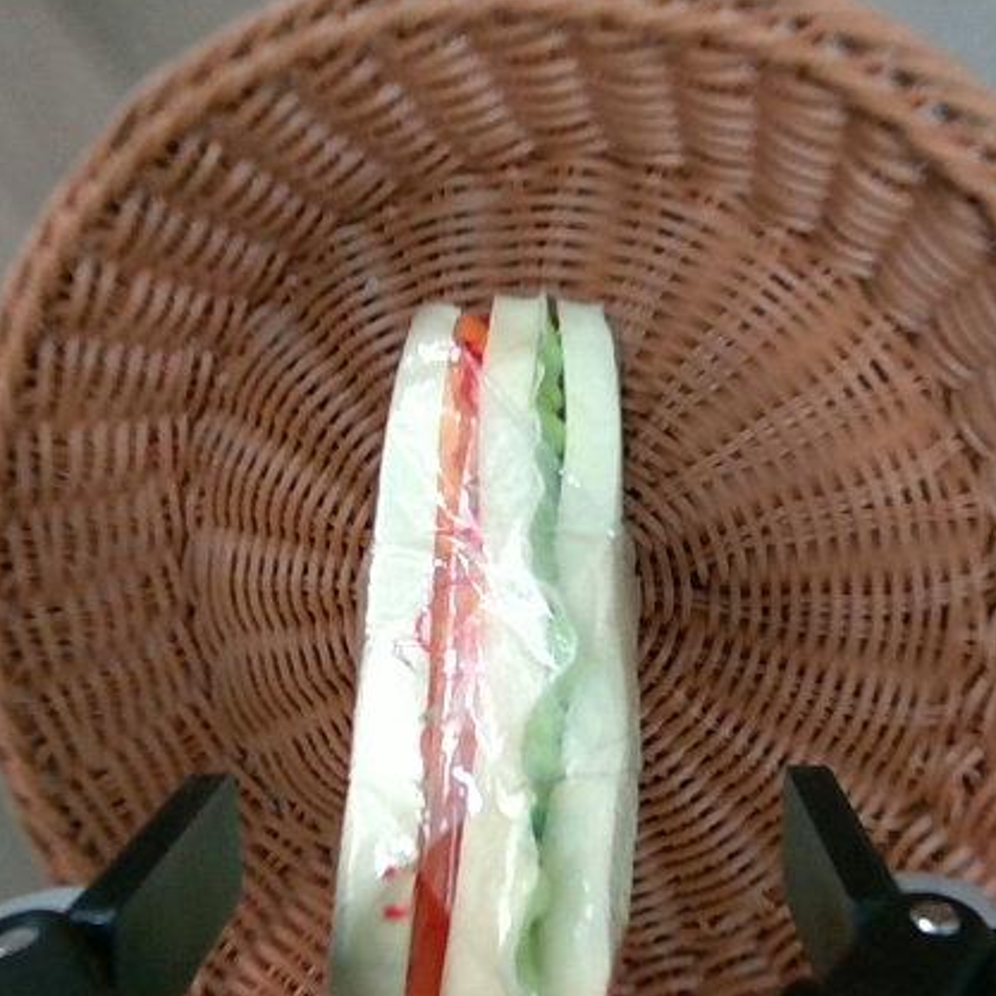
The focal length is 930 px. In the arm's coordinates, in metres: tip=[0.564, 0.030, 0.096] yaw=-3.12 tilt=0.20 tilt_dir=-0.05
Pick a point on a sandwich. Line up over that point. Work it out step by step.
Sandwich: pixel (495, 765)
Going straight down, the gripper lands at: (504, 740)
Offset right in the image ≈ 0.000 m
Offset up in the image ≈ -0.003 m
Image right, in the arm's axes = (cos(yaw), sin(yaw)) = (cos(-3.12), sin(-3.12)) = (-1.000, -0.022)
Image up, in the arm's axes = (-sin(yaw), cos(yaw)) = (0.022, -1.000)
Move = offset right × image right + offset up × image up = 0.000 × (-1.000, -0.022) + (-0.003) × (0.022, -1.000) = (0.000, 0.003) m
New position = tip + move = (0.564, 0.030) + (0.000, 0.003) = (0.564, 0.033) m
Length of the move = √(0.000² + 0.003²) = 0.003 m
Lined up to begin with (within 0.02 m)? 0.003 < 0.02, so yes
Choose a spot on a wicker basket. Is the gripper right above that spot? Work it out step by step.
Wicker basket: pixel (930, 490)
Going straight down, the gripper lands at: (504, 740)
Offset right in the image ≈ 0.086 m
Offset up in the image ≈ 0.028 m
Image right, in the arm's axes = (cos(yaw), sin(yaw)) = (cos(-3.12), sin(-3.12)) = (-1.000, -0.022)
Image up, in the arm's axes = (-sin(yaw), cos(yaw)) = (0.022, -1.000)
Move = offset right × image right + offset up × image up = 0.086 × (-1.000, -0.022) + 0.028 × (0.022, -1.000) = (-0.085, -0.030) m
New position = tip + move = (0.564, 0.030) + (-0.085, -0.030) = (0.479, 0.000) m
Length of the move = √((-0.085)² + (-0.030)²) = 0.090 m
Lined up (within 0.02 m)? 0.090 ≥ 0.02, so no
